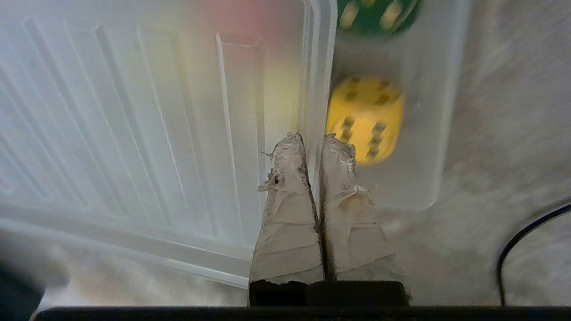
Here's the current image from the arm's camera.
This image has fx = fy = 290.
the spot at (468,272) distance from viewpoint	326 mm.
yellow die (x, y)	(366,118)
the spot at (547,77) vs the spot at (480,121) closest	The spot at (547,77).
